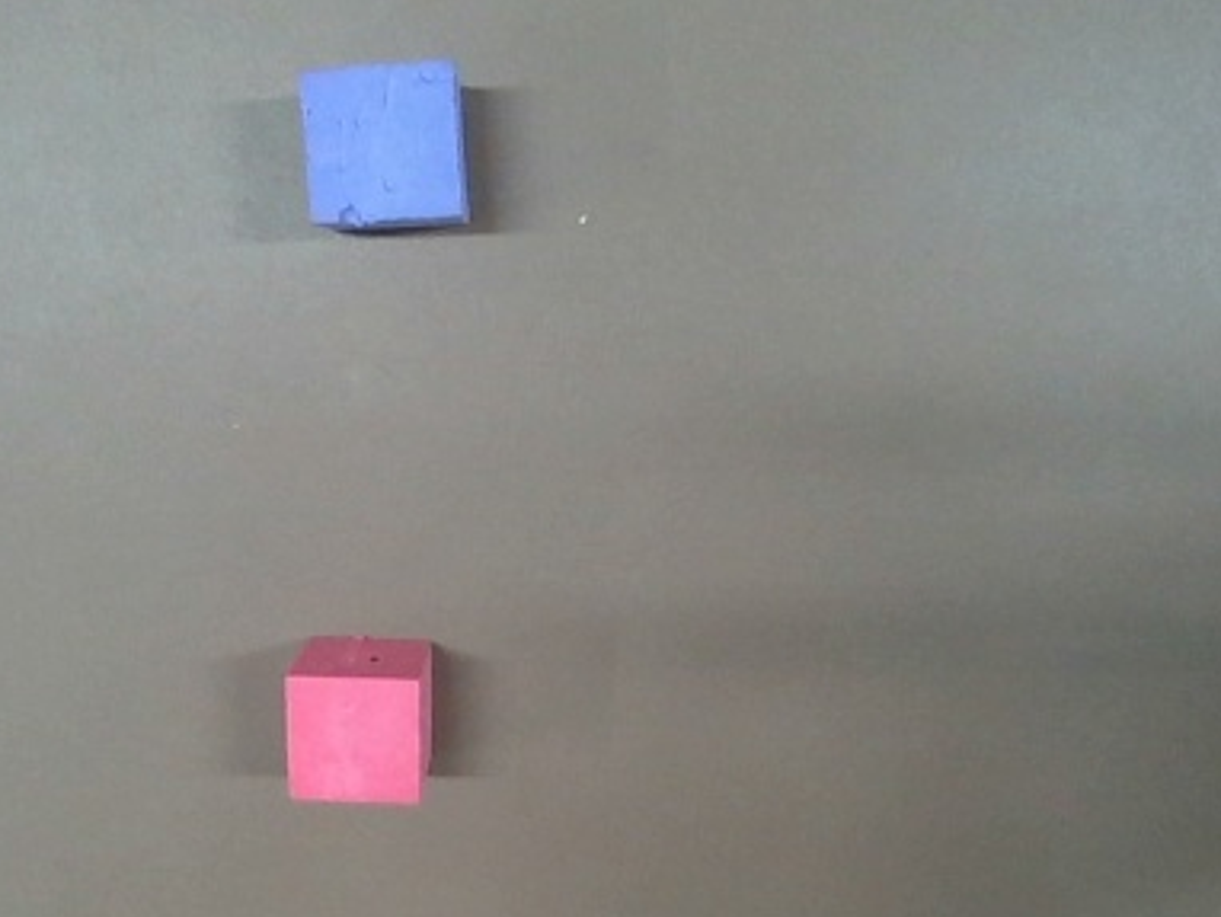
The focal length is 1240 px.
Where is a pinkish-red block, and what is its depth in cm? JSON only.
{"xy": [356, 688], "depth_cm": 54.3}
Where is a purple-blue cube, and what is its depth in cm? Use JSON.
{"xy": [385, 123], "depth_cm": 48.5}
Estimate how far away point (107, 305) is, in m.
0.56
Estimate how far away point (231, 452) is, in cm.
57.7
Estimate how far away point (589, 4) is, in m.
0.52
